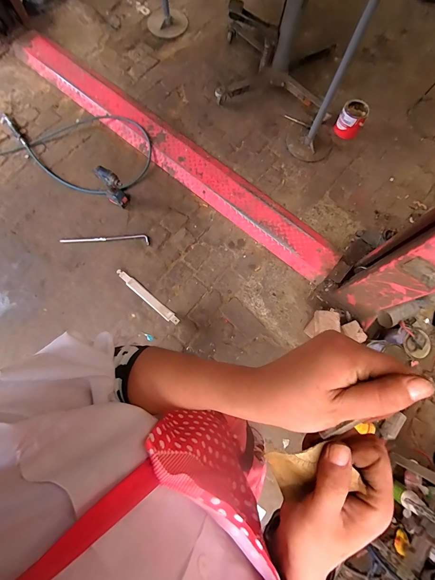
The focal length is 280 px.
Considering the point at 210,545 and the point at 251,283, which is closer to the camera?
the point at 210,545

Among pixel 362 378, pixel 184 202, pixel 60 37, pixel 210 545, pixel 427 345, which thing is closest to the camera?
pixel 362 378

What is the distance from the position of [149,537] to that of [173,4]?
2.894 metres

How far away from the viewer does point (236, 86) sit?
1.817m

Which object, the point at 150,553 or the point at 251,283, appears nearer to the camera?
the point at 150,553

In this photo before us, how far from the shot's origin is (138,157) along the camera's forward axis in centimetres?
172.7

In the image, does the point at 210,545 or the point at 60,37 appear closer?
the point at 210,545

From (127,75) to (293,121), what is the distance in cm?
114.9

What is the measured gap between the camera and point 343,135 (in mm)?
1746

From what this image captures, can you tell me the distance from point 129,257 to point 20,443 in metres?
1.477

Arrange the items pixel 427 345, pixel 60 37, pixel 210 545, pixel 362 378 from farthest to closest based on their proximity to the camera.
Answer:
pixel 60 37, pixel 427 345, pixel 210 545, pixel 362 378

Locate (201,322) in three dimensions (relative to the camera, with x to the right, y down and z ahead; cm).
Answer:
(-8.6, 17.7, 152.0)

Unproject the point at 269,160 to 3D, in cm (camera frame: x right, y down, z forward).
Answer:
(32.8, -81.8, 176.3)

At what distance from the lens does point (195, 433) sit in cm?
32.1

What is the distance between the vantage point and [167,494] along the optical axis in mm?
227

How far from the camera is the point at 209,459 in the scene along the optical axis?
309mm

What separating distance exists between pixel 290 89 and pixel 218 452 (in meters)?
2.150

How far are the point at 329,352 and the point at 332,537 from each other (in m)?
0.133

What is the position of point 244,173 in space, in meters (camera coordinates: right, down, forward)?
(0.166, -0.722, 1.733)

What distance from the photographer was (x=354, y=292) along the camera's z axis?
1.325m

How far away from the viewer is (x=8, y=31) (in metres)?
1.898

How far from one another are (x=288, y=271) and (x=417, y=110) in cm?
139.6

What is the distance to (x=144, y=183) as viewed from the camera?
1.694 meters
